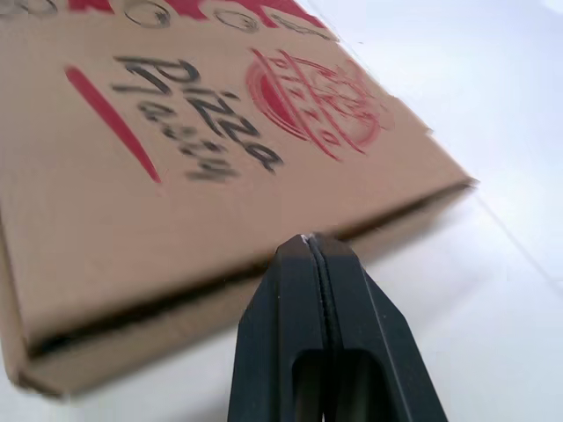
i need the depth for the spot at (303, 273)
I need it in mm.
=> I'd estimate 74 mm.
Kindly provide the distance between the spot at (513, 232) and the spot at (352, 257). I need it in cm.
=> Estimated: 17 cm.
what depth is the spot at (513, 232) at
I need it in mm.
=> About 200 mm from the camera.
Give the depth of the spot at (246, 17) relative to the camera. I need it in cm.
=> 20 cm or so.
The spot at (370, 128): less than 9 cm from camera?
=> Nope
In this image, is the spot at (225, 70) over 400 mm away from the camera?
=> Nope
